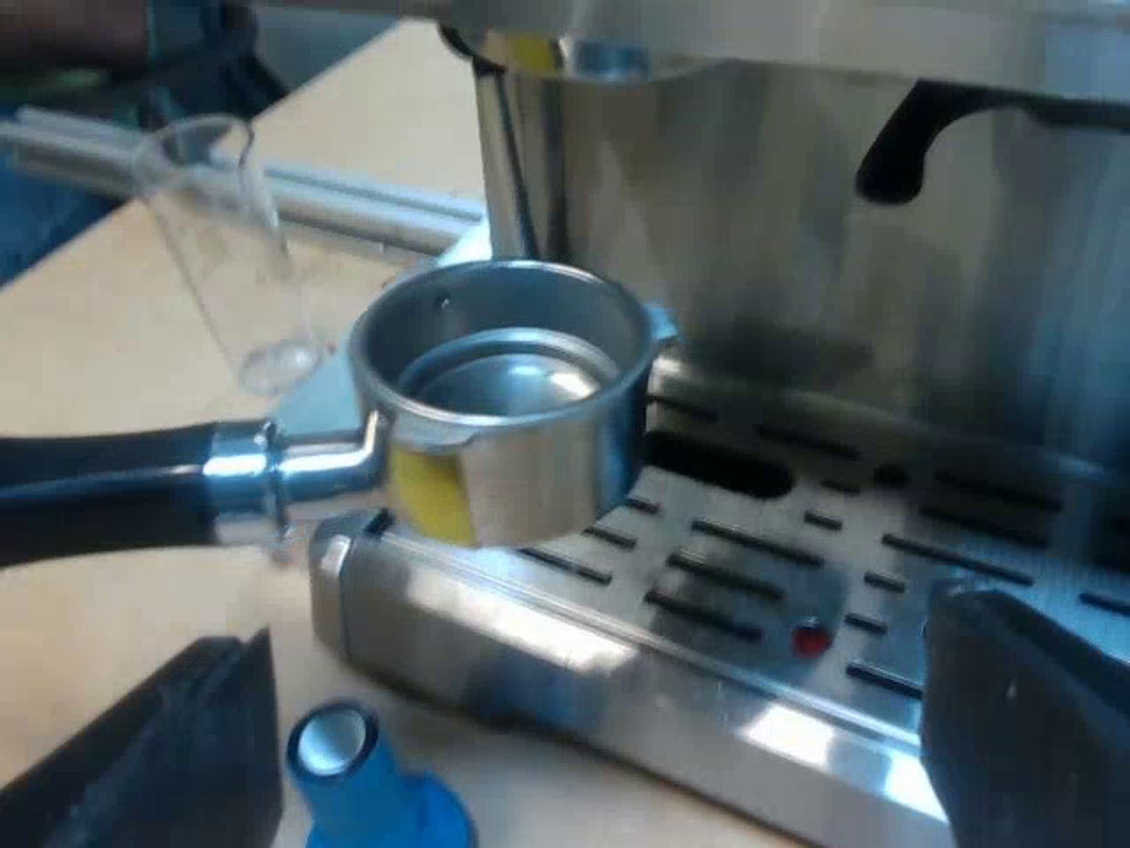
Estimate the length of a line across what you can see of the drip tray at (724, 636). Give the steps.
True span ≈ 13.1 cm
Opposite edges: (676, 782), (771, 394)
Span in pixels = √((771 − 676)² + (782 − 394)²) = 399 px
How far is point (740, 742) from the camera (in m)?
0.293
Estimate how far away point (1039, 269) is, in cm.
30.8
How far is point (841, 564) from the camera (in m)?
0.313
